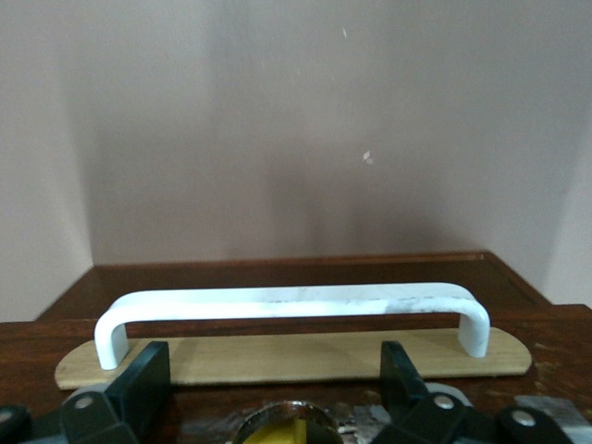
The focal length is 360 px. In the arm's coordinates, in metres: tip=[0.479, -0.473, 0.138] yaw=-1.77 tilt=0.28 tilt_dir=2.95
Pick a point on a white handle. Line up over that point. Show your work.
White handle: at (371, 298)
Spot straight below the gripper: (276, 361)
Error right in the image ≈ 0.041 m
Error up in the image ≈ 0.036 m
Image right, in the arm's axes = (cos(yaw), sin(yaw)) = (cos(-1.77), sin(-1.77)) = (-0.198, -0.980)
Image up, in the arm's axes = (-sin(yaw), cos(yaw)) = (0.980, -0.198)
Move = error right × image right + error up × image up = 0.041 × (-0.198, -0.980) + 0.036 × (0.980, -0.198) = (0.027, -0.047) m
New position = tip + move = (0.479, -0.473) + (0.027, -0.047) = (0.506, -0.520) m
Length of the move = √(0.027² + (-0.047)²) = 0.054 m
Lined up already (within 0.02 m)? 0.054 ≥ 0.02, so no
